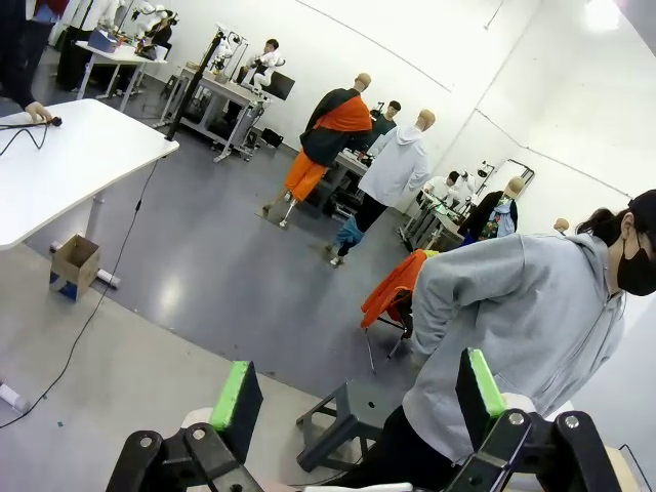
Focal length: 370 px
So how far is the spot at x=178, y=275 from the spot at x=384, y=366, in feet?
5.7

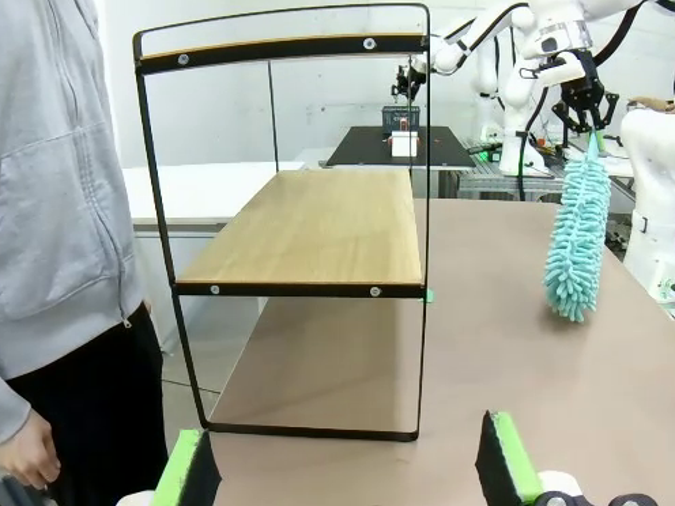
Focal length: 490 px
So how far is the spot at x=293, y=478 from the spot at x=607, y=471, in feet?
0.9

